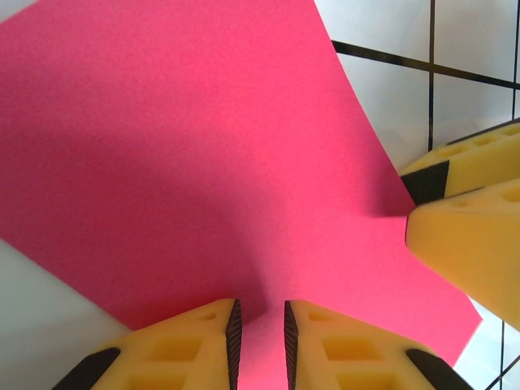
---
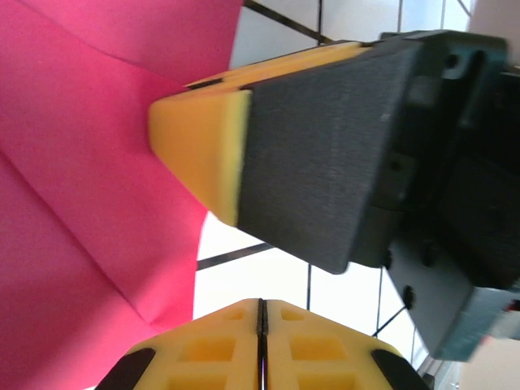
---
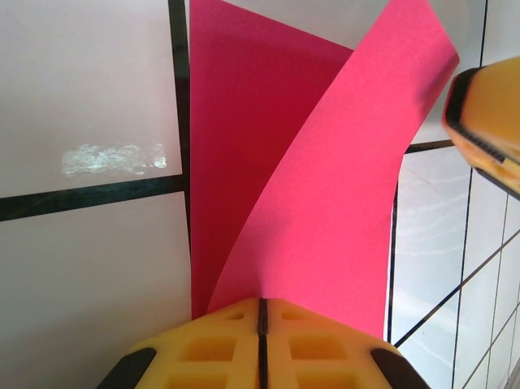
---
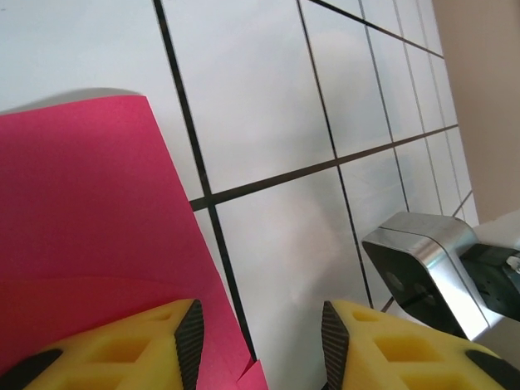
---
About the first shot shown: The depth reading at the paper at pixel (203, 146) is 84 millimeters.
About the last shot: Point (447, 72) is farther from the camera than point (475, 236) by 415 millimeters.
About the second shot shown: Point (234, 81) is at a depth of 84 millimeters.
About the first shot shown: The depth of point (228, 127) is 87 millimeters.
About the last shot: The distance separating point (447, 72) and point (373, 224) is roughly 438 millimeters.
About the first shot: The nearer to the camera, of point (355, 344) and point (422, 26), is point (355, 344).
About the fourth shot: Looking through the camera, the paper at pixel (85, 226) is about 84 millimeters away.
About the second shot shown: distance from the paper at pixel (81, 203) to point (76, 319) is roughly 33 millimeters
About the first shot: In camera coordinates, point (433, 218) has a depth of 95 millimeters.
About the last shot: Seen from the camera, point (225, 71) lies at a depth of 134 millimeters.
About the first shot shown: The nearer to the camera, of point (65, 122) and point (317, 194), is point (65, 122).
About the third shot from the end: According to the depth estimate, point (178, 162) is 90 millimeters from the camera.
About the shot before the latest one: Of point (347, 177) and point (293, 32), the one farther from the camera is point (347, 177).
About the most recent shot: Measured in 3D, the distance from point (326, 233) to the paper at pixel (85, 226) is 120 millimeters.
